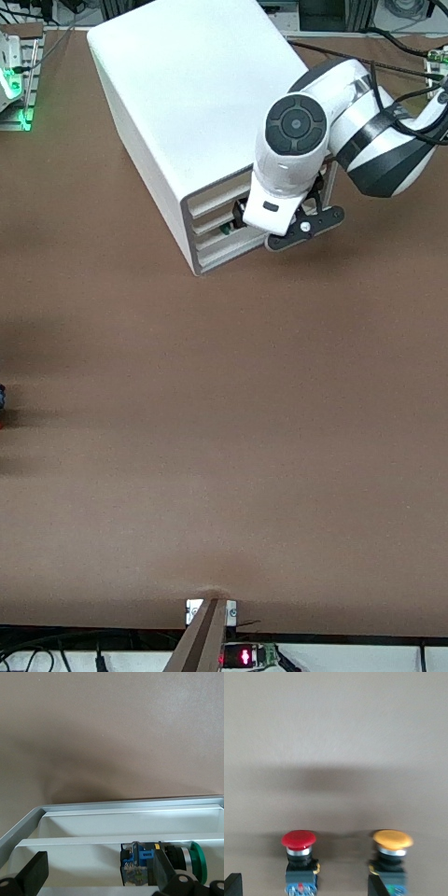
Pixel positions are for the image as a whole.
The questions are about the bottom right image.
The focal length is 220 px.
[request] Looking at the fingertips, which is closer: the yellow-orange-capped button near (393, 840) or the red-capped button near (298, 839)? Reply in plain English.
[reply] Comparing the yellow-orange-capped button near (393, 840) with the red-capped button near (298, 839), the fingertips are nearer to the red-capped button.
